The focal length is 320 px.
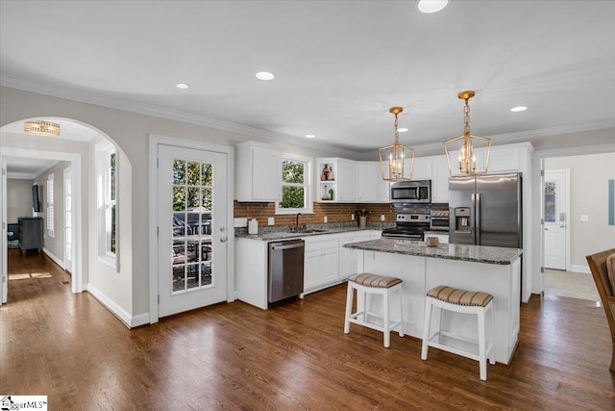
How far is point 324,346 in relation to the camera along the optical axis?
3.03 m

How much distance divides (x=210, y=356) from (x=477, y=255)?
245 cm

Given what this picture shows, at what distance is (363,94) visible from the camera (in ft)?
10.5

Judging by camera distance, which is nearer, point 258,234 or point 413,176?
point 258,234

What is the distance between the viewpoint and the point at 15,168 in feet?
27.2

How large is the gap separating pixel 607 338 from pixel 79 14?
16.7ft

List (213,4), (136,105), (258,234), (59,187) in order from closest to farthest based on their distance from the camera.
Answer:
(213,4), (136,105), (258,234), (59,187)

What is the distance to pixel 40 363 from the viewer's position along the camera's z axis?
2682 millimetres

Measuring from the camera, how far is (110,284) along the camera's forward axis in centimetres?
405

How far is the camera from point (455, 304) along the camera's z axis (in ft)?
8.33

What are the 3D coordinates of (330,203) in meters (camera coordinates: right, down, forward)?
(0.42, -0.04, 6.07)

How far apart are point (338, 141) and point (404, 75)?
111 inches

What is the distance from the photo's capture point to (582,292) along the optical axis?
15.8 feet

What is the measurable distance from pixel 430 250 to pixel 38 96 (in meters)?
3.82

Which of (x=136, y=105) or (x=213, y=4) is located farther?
(x=136, y=105)

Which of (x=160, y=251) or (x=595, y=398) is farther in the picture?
(x=160, y=251)

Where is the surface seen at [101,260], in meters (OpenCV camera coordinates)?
(-2.77, 0.74, 4.33)

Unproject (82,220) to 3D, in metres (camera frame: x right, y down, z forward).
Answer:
(-3.31, 0.23, 4.75)

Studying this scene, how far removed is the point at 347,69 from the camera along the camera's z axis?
8.57ft

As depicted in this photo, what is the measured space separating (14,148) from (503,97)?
19.6 feet

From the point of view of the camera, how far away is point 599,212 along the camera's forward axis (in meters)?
5.84

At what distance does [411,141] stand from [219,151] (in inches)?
126

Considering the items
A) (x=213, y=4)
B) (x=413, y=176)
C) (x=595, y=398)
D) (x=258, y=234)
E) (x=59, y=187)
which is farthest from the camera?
(x=59, y=187)
